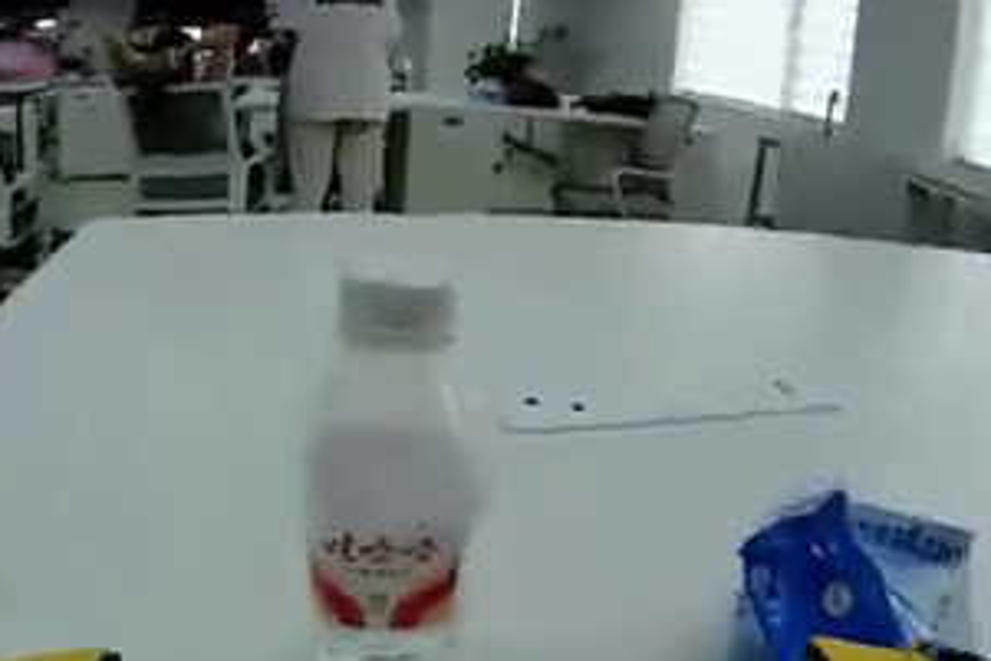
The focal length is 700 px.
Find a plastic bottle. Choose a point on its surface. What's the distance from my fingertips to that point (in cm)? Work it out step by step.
Where the fingertips would meet: at (445, 619), depth ~ 12.4 cm
Plastic bottle: at (390, 465), depth ~ 18.9 cm
Forward = object depth - fingertip depth = 18.9 - 12.4 = 6.5 cm
Right of the fingertips ~ -1.6 cm
Down from the fingertips ~ -1.9 cm
Distance = sqrt(forward**2 + right**2 + down**2) = sqrt(6.5**2 + (-1.6)**2 + (-1.9)**2) = 7.0 cm
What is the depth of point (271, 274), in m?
0.712
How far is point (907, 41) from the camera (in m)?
2.409
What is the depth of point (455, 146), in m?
3.110
